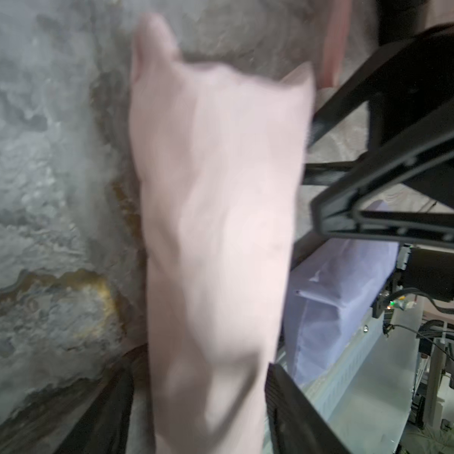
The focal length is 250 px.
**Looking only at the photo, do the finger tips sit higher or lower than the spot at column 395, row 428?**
The finger tips are higher in the photo.

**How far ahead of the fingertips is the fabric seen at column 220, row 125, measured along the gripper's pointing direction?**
0.9 cm from the fingertips.

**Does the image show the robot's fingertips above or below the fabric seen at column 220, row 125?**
The robot's fingertips appear below the fabric seen at column 220, row 125 in the image.

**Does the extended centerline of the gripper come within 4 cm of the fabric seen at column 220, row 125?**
No.

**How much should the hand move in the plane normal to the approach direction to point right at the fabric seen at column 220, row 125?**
It's 0.5 cm to the right and 8.1 cm up.

